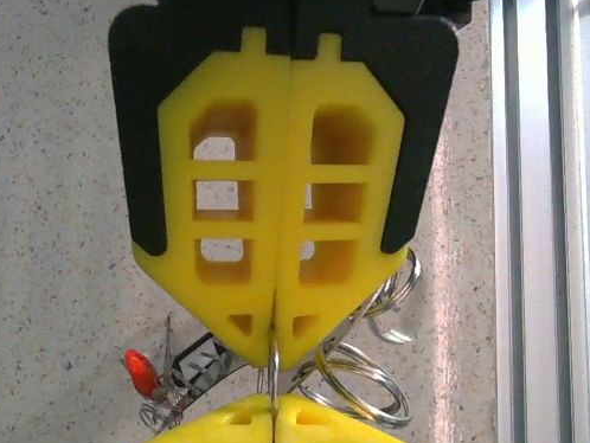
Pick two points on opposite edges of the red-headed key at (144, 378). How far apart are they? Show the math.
True size: about 3.3 cm
Edge pixels: (132, 349), (152, 396)
Size in the image = sqrt((152 - 132)^2 + (396 - 349)^2) = 51 px
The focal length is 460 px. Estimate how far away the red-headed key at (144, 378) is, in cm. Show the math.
Distance from the camera = focal length * true size / size in the image = 460 * 3.3 / 51 = 29.8 cm
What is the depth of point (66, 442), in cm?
30.1
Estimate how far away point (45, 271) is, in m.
0.314
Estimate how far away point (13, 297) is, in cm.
31.3
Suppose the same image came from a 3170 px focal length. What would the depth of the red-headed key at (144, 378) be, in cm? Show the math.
Distance from the camera = focal length * true size / size in the image = 3170 * 3.3 / 51 = 205.1 cm
